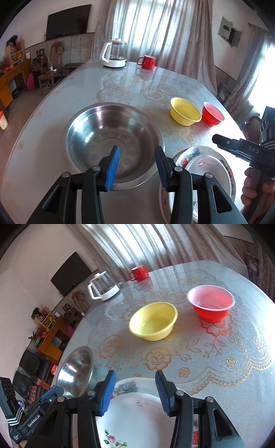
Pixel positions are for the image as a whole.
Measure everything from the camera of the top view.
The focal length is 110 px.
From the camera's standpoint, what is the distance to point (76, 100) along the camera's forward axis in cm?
28.7

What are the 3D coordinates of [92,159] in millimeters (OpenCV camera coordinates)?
(-82, 74, 178)

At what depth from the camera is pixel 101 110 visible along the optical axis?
21.2 cm

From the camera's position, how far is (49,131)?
19.0 cm

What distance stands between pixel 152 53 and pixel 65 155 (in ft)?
6.096

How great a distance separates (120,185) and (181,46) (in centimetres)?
192.4

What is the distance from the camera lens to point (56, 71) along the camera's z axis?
132.9 cm

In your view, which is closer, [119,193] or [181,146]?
[119,193]

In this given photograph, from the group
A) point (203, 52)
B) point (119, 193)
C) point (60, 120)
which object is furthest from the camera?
point (203, 52)

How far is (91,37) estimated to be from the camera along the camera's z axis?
1259mm

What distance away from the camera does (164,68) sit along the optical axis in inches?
66.24

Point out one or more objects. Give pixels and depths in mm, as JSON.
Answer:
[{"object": "steel basin", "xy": [96, 127], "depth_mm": 219}]

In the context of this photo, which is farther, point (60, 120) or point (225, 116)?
point (225, 116)

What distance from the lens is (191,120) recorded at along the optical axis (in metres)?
0.265

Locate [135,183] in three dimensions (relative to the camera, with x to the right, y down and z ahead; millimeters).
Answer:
(-2, 79, 116)

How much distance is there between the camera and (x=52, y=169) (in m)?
0.138

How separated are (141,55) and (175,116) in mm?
1618

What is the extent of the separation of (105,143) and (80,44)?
203.1cm
